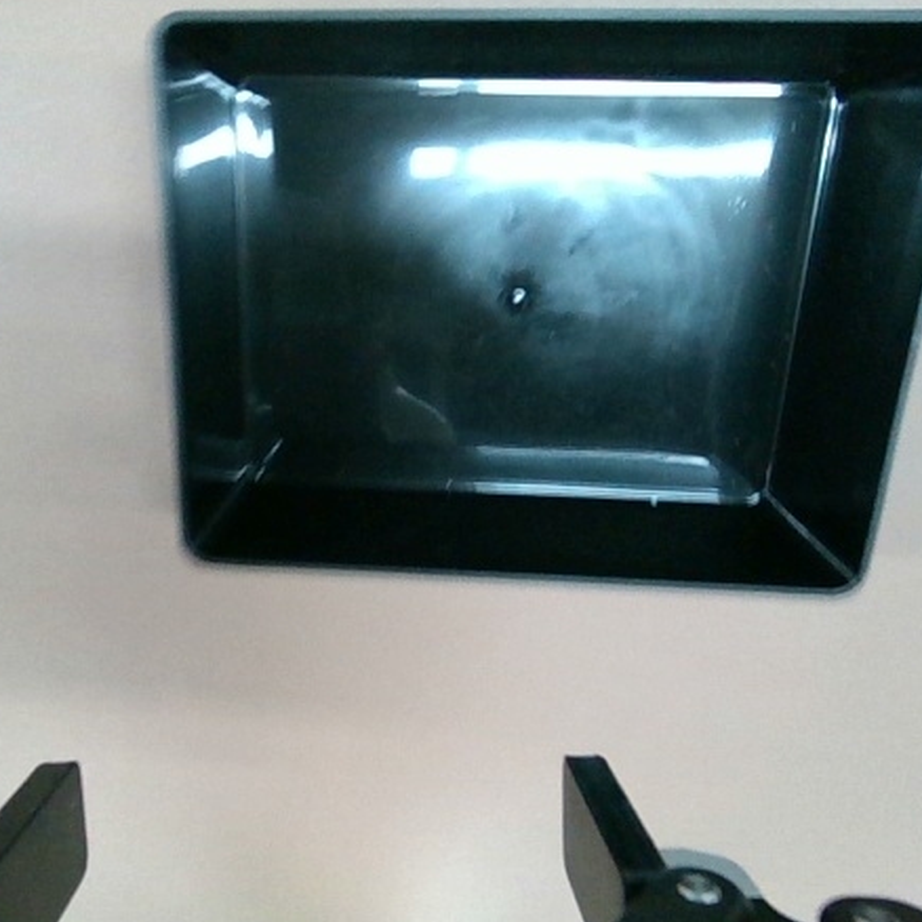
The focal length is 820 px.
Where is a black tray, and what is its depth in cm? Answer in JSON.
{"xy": [878, 283], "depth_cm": 36.8}
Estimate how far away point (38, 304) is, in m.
0.47
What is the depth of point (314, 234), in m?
0.44
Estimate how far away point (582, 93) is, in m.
0.41
